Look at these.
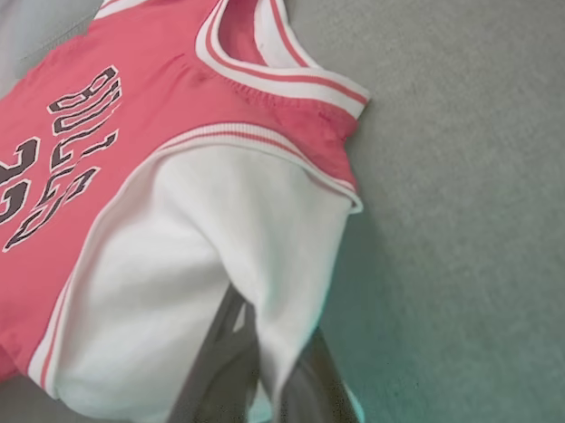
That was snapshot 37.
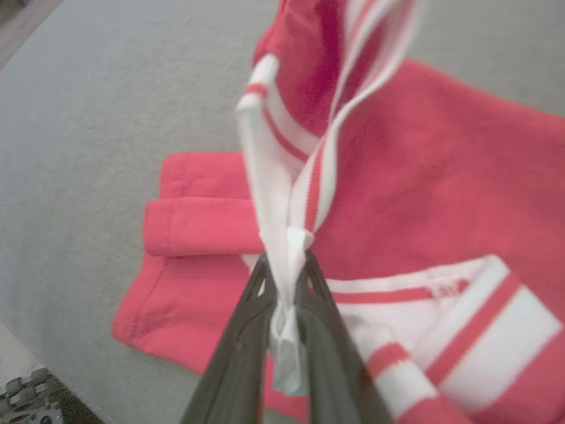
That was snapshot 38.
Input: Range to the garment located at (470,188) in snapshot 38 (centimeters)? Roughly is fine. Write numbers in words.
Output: fifteen centimetres
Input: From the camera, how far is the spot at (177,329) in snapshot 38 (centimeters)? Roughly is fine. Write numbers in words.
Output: seventeen centimetres
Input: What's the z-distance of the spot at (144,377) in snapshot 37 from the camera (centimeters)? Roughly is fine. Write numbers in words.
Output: thirteen centimetres
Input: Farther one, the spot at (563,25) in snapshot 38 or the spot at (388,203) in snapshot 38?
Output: the spot at (563,25) in snapshot 38
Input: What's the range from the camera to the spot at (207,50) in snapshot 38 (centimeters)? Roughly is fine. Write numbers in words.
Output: twenty-eight centimetres
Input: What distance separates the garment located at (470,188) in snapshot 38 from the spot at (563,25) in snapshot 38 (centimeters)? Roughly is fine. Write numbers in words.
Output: fifteen centimetres
